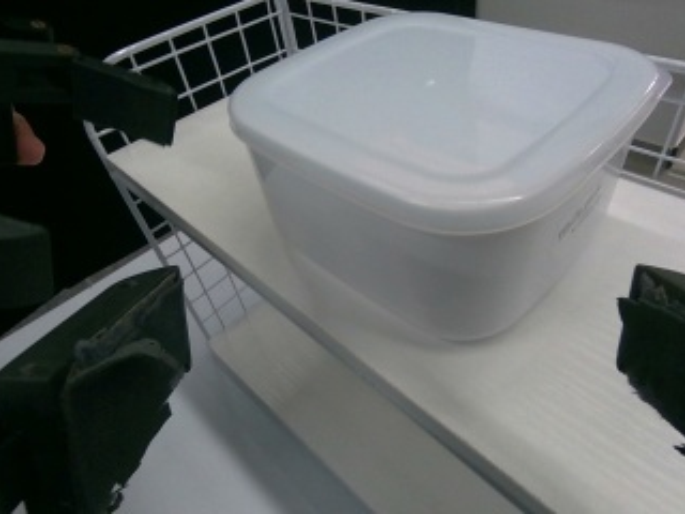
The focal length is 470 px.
**Question:** is the surface at [127, 31] behind the pale shelf board at [596, 354] depth-wise
Format: JSON
**Answer:** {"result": true}

**Question:** Report the depth value at the surface at [386, 161]. (in metres) Format: JSON
**Answer:** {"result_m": 0.140}

**Question:** In this picture, how far from the camera is the surface at [7, 243], in metres? Format: JSON
**Answer:** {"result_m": 0.099}

